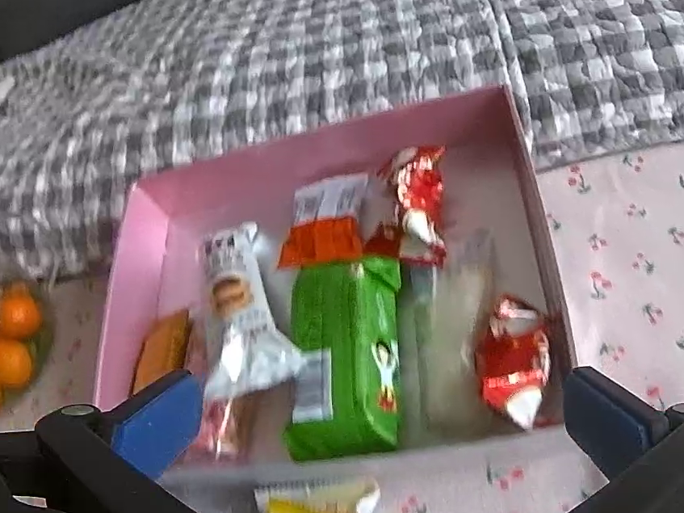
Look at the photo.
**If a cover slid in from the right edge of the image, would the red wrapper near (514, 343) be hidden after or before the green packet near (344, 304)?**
before

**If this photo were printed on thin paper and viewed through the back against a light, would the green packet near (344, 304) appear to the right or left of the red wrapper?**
right

